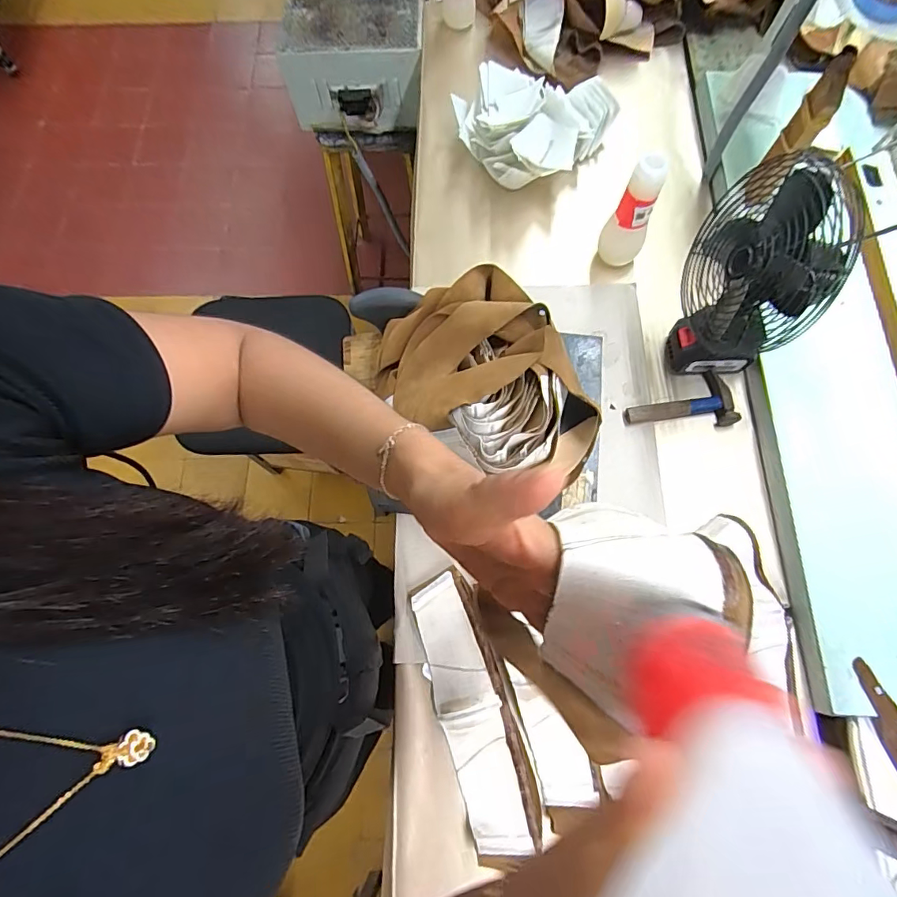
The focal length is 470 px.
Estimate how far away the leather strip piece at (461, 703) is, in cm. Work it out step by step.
Edges: (439, 576), (519, 858)
Actual span: about 36.6 cm
Span in pixels = sqrt((519 - 439)^2 + (858 - 576)^2) = 293 px
Distance from the camera = focal length * actual span / span in pixels = 470 * 36.6 / 293 = 58.7 cm
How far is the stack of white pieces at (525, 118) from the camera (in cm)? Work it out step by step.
Edges: (453, 109), (618, 109)
Actual span: about 28.9 cm
Span in pixels = 618 - 453 = 165 px
Distance from the camera = focal length * actual span / span in pixels = 470 * 28.9 / 165 = 82.3 cm
